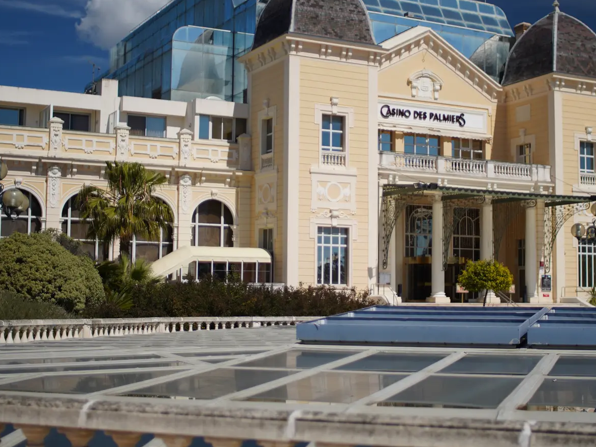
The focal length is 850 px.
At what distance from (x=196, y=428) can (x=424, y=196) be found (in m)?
36.4

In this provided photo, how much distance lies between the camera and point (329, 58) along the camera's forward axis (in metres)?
38.5

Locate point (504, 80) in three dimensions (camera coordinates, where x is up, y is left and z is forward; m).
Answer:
(7.72, -11.14, 45.59)

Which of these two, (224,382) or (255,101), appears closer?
(224,382)

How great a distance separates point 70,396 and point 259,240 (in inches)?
1358

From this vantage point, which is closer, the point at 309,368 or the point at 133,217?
the point at 309,368

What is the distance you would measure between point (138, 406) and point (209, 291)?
2402cm

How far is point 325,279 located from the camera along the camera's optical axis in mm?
37459

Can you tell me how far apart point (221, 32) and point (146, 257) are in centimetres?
1450

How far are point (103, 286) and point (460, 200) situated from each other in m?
18.1

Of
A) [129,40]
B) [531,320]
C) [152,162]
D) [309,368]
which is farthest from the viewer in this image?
[129,40]

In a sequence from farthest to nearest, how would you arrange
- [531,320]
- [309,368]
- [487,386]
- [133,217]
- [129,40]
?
1. [129,40]
2. [133,217]
3. [531,320]
4. [309,368]
5. [487,386]

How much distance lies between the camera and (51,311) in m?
23.3

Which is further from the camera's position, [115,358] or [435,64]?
[435,64]

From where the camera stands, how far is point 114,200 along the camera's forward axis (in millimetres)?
33918

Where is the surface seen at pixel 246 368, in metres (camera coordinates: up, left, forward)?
(-1.26, 0.45, 7.44)

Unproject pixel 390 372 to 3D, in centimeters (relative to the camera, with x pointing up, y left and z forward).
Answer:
(-125, -78, 715)

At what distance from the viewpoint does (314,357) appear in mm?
8630

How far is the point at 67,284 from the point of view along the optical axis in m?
26.0

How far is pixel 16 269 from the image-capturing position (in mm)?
25502

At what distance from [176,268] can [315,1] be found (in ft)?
45.5

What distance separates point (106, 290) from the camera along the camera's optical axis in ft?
94.9

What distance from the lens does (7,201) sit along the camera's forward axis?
20124mm
